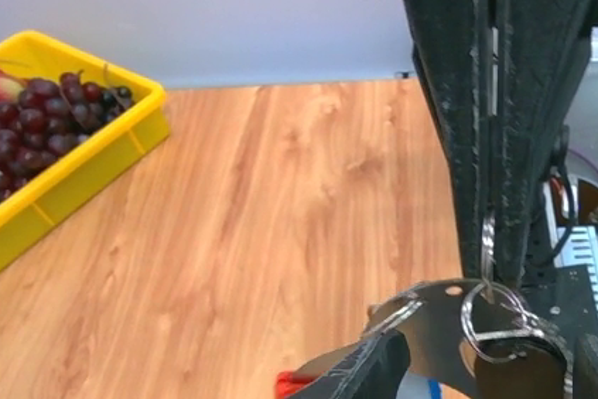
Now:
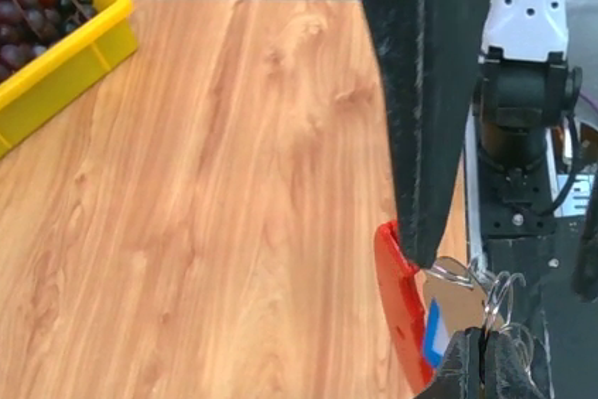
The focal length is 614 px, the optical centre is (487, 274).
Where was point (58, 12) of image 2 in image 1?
[101, 105]
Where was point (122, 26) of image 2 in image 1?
[156, 114]
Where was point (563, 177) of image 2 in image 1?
[561, 229]
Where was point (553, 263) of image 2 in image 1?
[554, 311]
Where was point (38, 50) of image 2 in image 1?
[82, 138]
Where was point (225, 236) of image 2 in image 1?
[244, 298]
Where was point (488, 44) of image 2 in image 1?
hidden
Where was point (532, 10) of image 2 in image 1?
hidden
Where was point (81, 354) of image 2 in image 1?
out of view
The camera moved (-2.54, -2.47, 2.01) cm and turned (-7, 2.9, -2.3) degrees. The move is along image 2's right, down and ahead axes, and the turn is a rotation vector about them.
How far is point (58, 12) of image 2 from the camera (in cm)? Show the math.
Match in image 1: (101, 105)
Lens distortion: too large to triangulate
Depth by eye ≈ 61.6 cm
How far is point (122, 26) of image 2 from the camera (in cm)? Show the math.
Match in image 1: (156, 114)
Lens distortion: small
Corrected for the turn = (156, 114) rotated by (7, -2.9, 2.3) degrees = (108, 10)
Disparity in y = 10 - 26 = -16 px
Pixels from centre = 10 - 274 = -264 px
Depth = (focal length · move down - pixels from centre · move ahead) / disparity = (614 · (-2.47) - (-264) · 2.01) / (-16) = (-1516.58 - (-530.64)) / (-16) = -985.94 / (-16) = 61.6 cm
